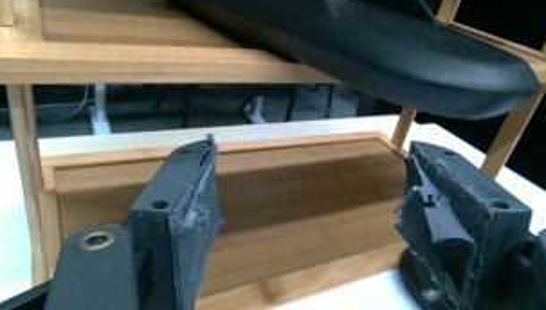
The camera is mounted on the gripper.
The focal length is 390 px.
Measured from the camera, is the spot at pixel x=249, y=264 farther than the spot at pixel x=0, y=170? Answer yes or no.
No
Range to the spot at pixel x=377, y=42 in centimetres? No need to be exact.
15
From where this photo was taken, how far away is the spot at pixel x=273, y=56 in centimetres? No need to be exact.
19
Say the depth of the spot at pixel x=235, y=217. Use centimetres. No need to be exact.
37
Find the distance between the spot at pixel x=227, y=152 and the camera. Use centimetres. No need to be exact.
47
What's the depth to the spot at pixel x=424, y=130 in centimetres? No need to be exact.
67
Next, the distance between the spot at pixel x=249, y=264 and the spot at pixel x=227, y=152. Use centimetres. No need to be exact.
17
